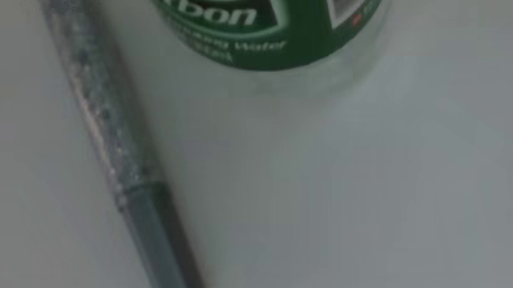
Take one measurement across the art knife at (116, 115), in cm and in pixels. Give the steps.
Real size: about 1.4 cm
Opposite edges: (85, 127), (139, 107)
Size in the image = sqrt((139 - 85)^2 + (127 - 107)^2) = 58 px
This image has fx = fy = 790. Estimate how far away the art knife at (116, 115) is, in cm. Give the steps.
Distance = focal length * real size / size in the image = 790 * 1.4 / 58 = 19.1 cm
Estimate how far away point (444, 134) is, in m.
0.203
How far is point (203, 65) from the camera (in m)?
0.208
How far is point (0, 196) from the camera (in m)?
0.205
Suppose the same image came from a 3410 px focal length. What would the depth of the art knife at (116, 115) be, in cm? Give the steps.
Distance = focal length * real size / size in the image = 3410 * 1.4 / 58 = 82.3 cm
